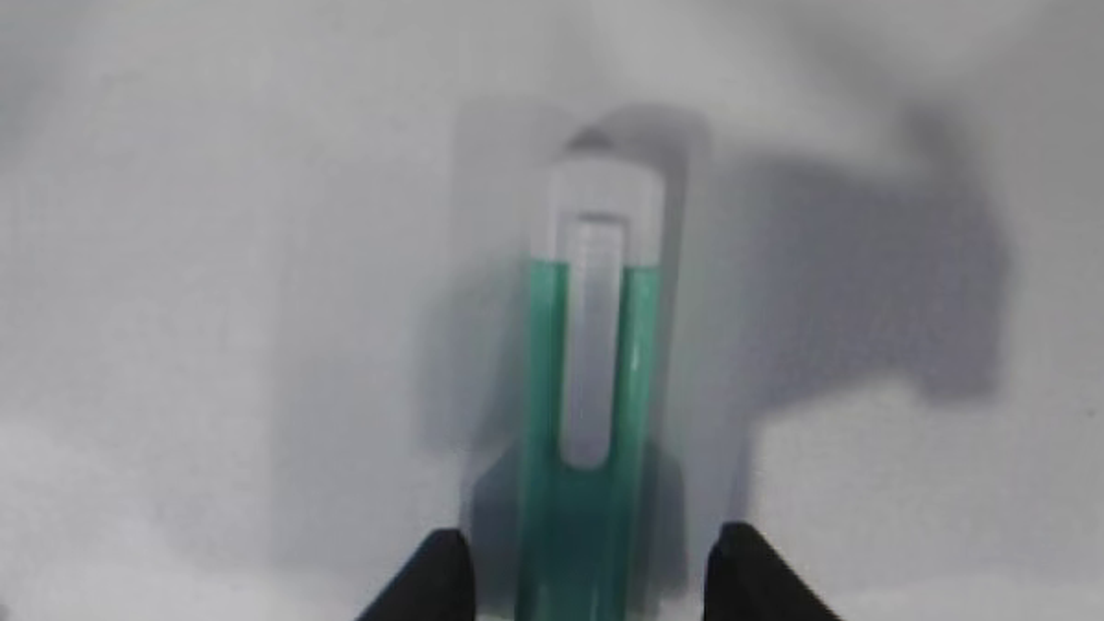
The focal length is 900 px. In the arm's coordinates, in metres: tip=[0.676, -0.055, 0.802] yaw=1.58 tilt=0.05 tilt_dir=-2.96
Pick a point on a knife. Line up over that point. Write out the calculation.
Knife: at (581, 566)
Where the gripper would land: (585, 553)
Offset right in the image: about 0.000 m
Offset up in the image: about 0.002 m
Image right, in the arm's axes = (cos(yaw), sin(yaw)) = (cos(1.58), sin(1.58)) = (-0.009, 1.000)
Image up, in the arm's axes = (-sin(yaw), cos(yaw)) = (-1.000, -0.009)
Move = offset right * image right + offset up * image up = 0.000 * (-0.009, 1.000) + 0.002 * (-1.000, -0.009) = (-0.002, 0.000) m
Goal = tip + move = (0.676, -0.055) + (-0.002, 0.000) = (0.674, -0.055) m
Distance to move = sqrt((-0.002)^2 + 0.000^2) = 0.002 m
Lined up to begin with (within 0.02 m)? 0.002 < 0.02, so yes
